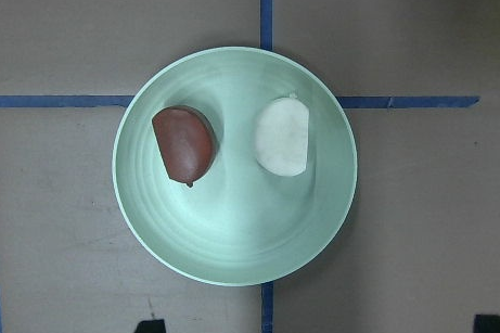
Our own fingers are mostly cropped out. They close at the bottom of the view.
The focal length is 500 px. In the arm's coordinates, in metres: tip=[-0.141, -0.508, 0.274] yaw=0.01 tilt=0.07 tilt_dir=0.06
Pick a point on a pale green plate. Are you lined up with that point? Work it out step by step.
Pale green plate: pixel (246, 226)
Where the gripper would land: (271, 182)
Error right in the image ≈ -0.023 m
Error up in the image ≈ -0.038 m
Image right, in the arm's axes = (cos(yaw), sin(yaw)) = (cos(0.01), sin(0.01)) = (1.000, 0.010)
Image up, in the arm's axes = (-sin(yaw), cos(yaw)) = (-0.010, 1.000)
Move = error right · image right + error up · image up = -0.023 · (1.000, 0.010) + (-0.038) · (-0.010, 1.000) = (-0.023, -0.038) m
Target = tip + move = (-0.141, -0.508) + (-0.023, -0.038) = (-0.164, -0.546) m
Length of the move = √((-0.023)² + (-0.038)²) = 0.044 m
Lined up (within 0.02 m)? 0.044 ≥ 0.02, so no
